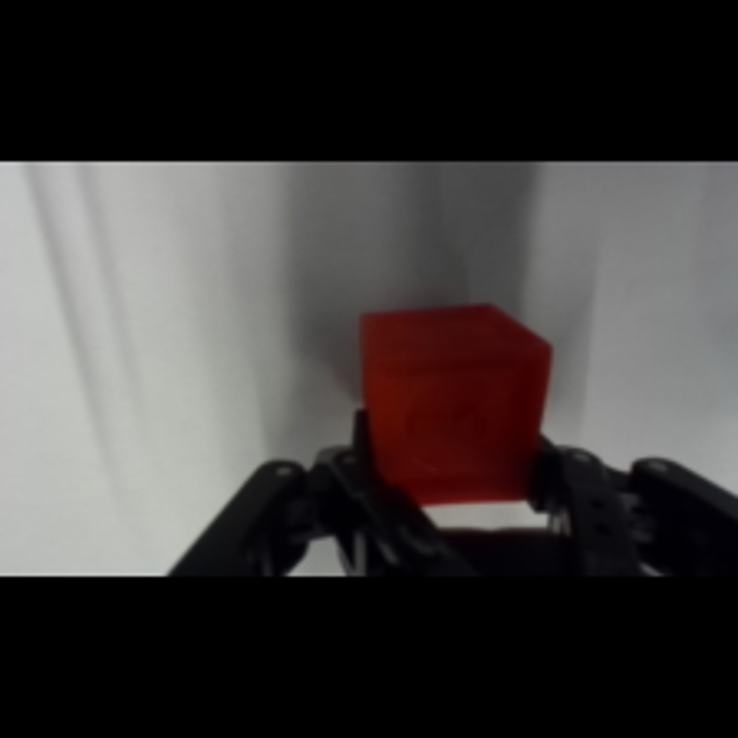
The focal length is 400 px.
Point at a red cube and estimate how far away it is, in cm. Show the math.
Position in the image: (456, 397)
Edge pixels: (367, 405), (541, 405)
Span in the image = 541 - 367 = 174 px
Actual span: about 5.2 cm
Distance from the camera = focal length * actual span / span in the image = 400 * 5.2 / 174 = 12.0 cm
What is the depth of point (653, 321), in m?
0.174
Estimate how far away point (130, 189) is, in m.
0.161
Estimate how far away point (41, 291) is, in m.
0.172
